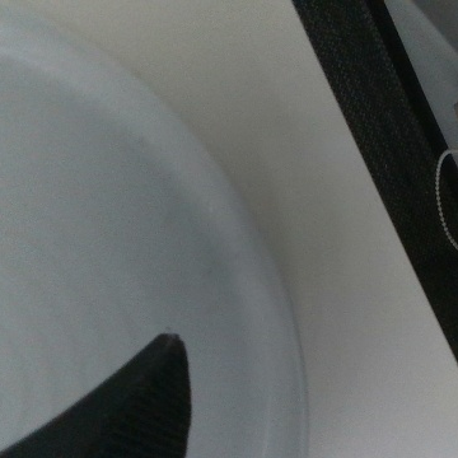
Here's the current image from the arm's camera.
Calculate the gripper-frame translation, excluding approach, that aligns the gripper with the grey bowl near (48, 255). Measure in centimeters. 7.8 cm left / 0.7 cm up.
how far ahead along the gripper direction is the grey bowl near (48, 255)
Measure in centimeters. Approx. 4.9 cm.
